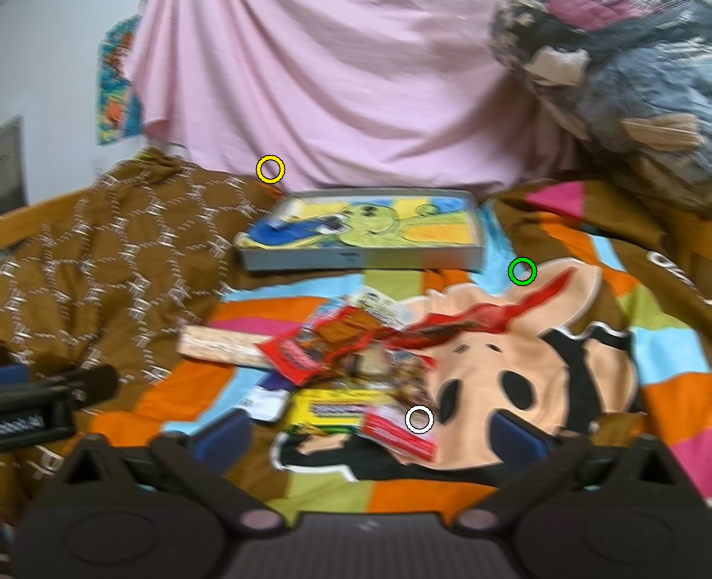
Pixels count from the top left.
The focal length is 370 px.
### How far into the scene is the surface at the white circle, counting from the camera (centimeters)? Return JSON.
{"estimate_cm": 27.4}

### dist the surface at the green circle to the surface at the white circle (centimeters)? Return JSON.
{"estimate_cm": 26.4}

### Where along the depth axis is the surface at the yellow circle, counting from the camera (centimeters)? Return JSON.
{"estimate_cm": 71.8}

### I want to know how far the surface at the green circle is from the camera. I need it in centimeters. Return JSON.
{"estimate_cm": 44.0}

